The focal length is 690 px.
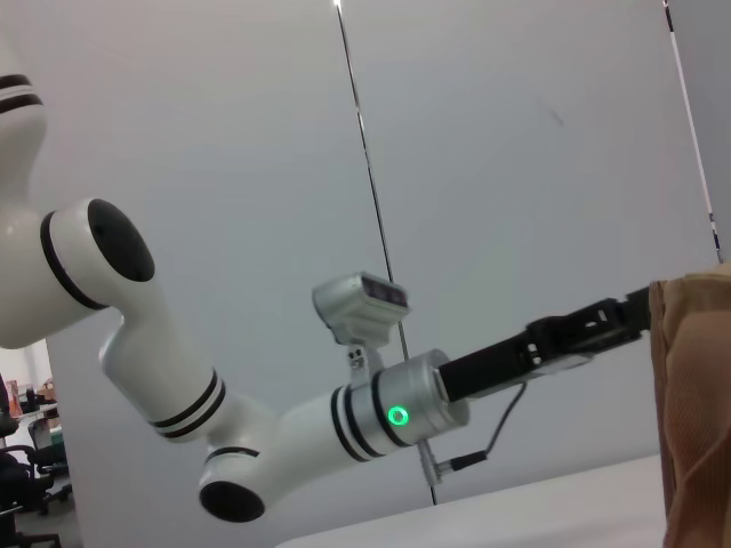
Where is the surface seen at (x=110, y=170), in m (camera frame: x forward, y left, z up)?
(0.816, 0.308, 0.123)

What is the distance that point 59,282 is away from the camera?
41.6 centimetres

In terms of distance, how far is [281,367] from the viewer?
820 mm

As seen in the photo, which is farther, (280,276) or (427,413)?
(280,276)

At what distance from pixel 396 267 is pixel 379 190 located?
97 millimetres

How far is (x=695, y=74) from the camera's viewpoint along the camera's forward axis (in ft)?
2.809

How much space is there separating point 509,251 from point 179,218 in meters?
0.399

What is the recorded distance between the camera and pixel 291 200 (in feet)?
2.736

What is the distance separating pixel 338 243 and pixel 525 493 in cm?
36.2

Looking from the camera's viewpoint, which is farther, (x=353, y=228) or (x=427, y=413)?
(x=353, y=228)

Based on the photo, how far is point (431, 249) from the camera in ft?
2.765

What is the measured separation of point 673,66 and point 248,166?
0.543m

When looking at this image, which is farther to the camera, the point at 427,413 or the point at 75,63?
the point at 75,63

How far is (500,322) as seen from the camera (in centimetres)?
84.3

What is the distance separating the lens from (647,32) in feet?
2.869

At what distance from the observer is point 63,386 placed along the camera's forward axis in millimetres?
782

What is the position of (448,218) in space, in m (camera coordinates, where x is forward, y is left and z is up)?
(0.846, -0.092, 0.070)

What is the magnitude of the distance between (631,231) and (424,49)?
0.340 m

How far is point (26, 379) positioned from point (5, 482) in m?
1.246

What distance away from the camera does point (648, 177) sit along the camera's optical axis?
34.06 inches

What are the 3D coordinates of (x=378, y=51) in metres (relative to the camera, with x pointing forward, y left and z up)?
(0.852, -0.007, 0.275)
